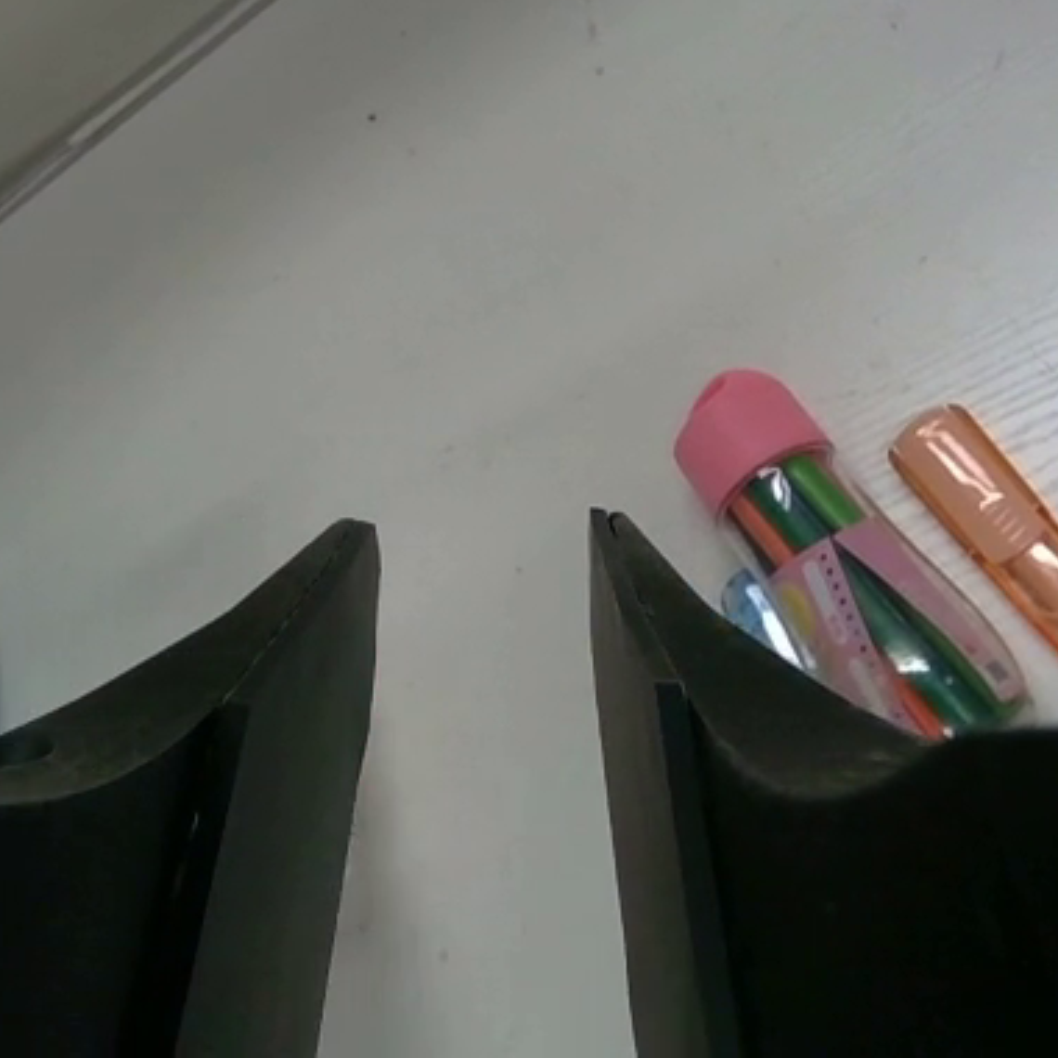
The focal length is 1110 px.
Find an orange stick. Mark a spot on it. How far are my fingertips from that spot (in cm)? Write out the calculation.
Where the fingertips would meet: at (482, 539), depth: about 14.9 cm
Orange stick: at (1012, 535), depth: about 30.2 cm
Forward = object depth - fingertip depth = 30.2 - 14.9 = 15.3 cm
Right of the fingertips: about 14.1 cm
Down from the fingertips: about 1.9 cm
Distance = sqrt(forward^2 + right^2 + down^2) = sqrt(15.3^2 + 14.1^2 + 1.9^2) = 20.9 cm
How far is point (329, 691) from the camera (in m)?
0.11
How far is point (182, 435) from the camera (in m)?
0.51
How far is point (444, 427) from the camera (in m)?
0.43
